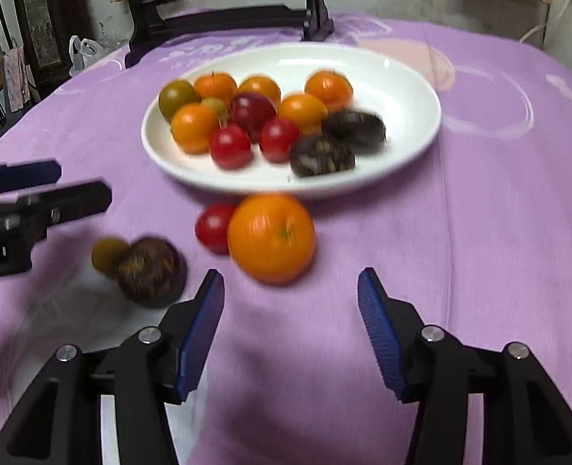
Question: Kindly provide the distance between the dark brown fruit at (151, 270) and the white oval plate at (406, 92).
[a] 55.8cm
[b] 25.4cm
Answer: b

Question: Guess how far the red tomato at (213, 228) is from the lens.
[a] 26.7cm
[b] 6.6cm
[c] 10.5cm
[d] 16.8cm
Answer: d

Question: Which is farther out, pixel (296, 258) or the white oval plate at (406, 92)?
[a] the white oval plate at (406, 92)
[b] pixel (296, 258)
Answer: a

Question: Could you estimate how far the dark wooden screen stand at (229, 20) is from the camera?
[a] 40.9cm
[b] 26.2cm
[c] 10.7cm
[d] 16.8cm
Answer: a

Question: From this vantage point, how far off is the dark brown fruit at (151, 270)?
[a] 27.3cm
[b] 14.9cm
Answer: b

Question: Is distance camera to the small yellow-green fruit at (108, 254) smaller than 7cm?
[a] No
[b] Yes
Answer: a

Question: Is pixel (336, 322) or is pixel (182, 124) the farther one from the camera?
[a] pixel (336, 322)
[b] pixel (182, 124)
Answer: b

